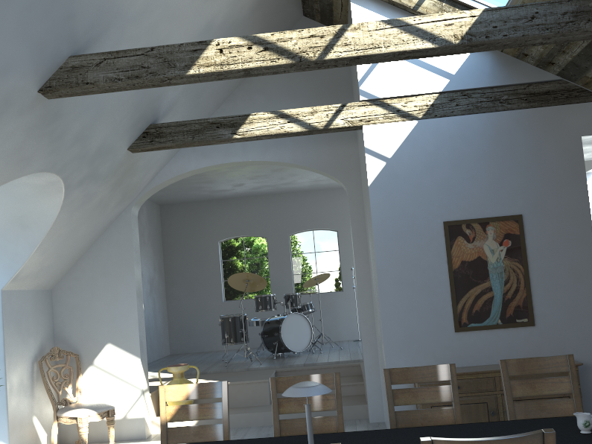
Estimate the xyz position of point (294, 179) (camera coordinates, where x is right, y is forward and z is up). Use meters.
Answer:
(-0.03, 11.39, 0.74)

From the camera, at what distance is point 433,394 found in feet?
14.0

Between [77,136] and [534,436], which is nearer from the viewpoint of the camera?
[534,436]

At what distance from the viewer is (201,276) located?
12.9 metres

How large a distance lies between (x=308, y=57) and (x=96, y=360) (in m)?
4.83

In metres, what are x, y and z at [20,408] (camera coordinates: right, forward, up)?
(-2.85, 6.76, -1.93)

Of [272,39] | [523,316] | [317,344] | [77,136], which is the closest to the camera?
[272,39]

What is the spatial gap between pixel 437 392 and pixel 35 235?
4.27 meters

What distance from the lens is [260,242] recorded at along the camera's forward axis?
42.6 feet

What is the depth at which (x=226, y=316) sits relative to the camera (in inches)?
411

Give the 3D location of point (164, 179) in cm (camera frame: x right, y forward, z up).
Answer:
(-156, 782, 50)

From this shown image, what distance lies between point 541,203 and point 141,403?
4.88 metres

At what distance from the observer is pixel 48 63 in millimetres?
4492

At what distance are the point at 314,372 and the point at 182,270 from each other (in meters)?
4.70

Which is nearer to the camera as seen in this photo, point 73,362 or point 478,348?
point 478,348

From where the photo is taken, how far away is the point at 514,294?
620 centimetres

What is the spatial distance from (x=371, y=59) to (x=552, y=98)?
2612 mm

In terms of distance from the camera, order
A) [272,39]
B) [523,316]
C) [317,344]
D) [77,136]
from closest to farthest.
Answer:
1. [272,39]
2. [77,136]
3. [523,316]
4. [317,344]

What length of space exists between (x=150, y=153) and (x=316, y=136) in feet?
6.33

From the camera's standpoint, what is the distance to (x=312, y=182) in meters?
11.9

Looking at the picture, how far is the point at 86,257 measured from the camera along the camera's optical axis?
7.80m

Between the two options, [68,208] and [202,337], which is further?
[202,337]

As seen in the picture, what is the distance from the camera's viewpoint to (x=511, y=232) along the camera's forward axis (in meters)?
6.25
